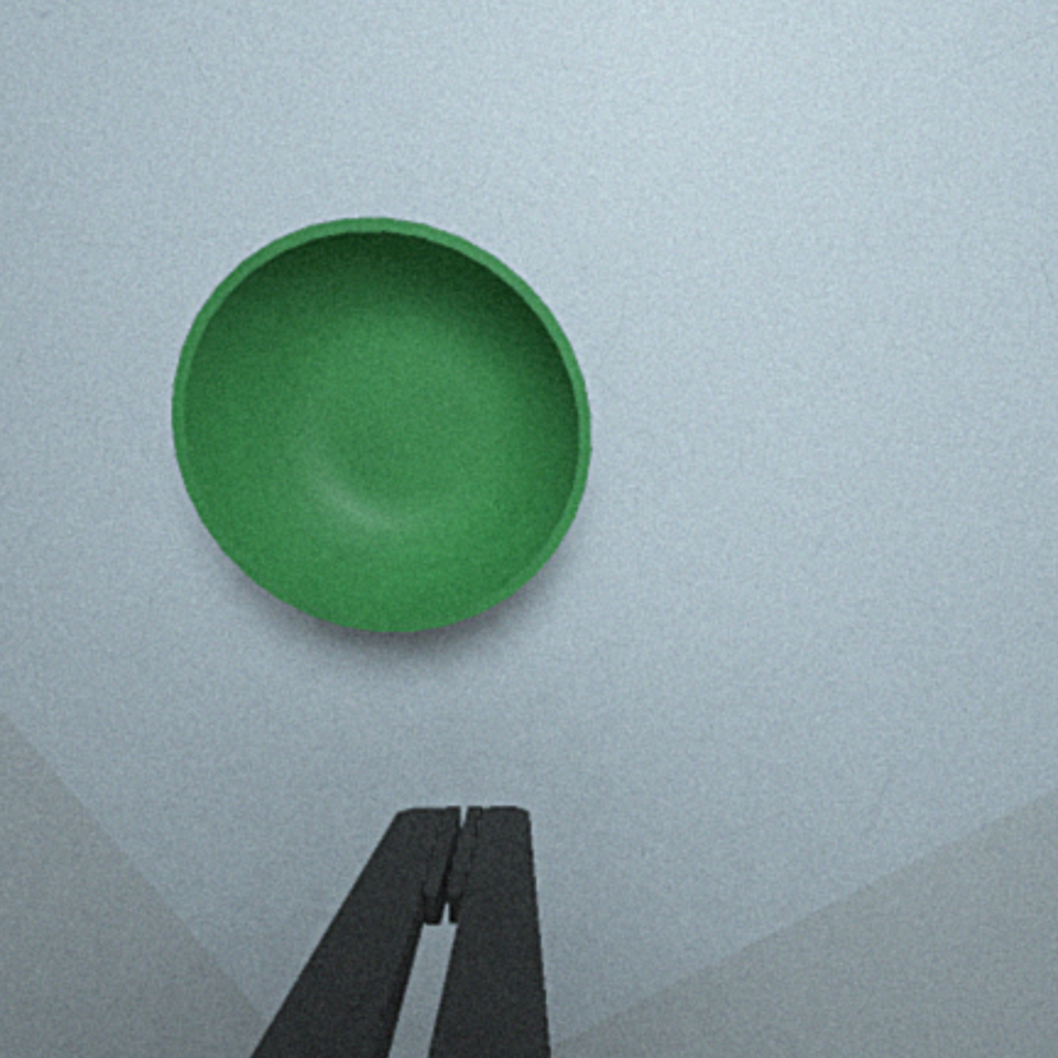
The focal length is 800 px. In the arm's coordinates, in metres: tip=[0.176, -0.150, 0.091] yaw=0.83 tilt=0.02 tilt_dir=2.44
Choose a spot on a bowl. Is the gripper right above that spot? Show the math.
Bowl: pixel (380, 424)
Going straight down, the gripper lands at: (526, 577)
Error right in the picture ≈ -0.041 m
Error up in the picture ≈ 0.034 m
Picture right, in the arm's axes = (cos(yaw), sin(yaw)) = (cos(0.83), sin(0.83)) = (0.675, 0.738)
Picture up, in the arm's axes = (-sin(yaw), cos(yaw)) = (-0.738, 0.675)
Move = error right × picture right + error up × picture up = -0.041 × (0.675, 0.738) + 0.034 × (-0.738, 0.675) = (-0.053, -0.007) m
New position = tip + move = (0.176, -0.150) + (-0.053, -0.007) = (0.123, -0.157) m
Length of the move = √((-0.053)² + (-0.007)²) = 0.053 m
Lined up (within 0.02 m)? 0.053 ≥ 0.02, so no
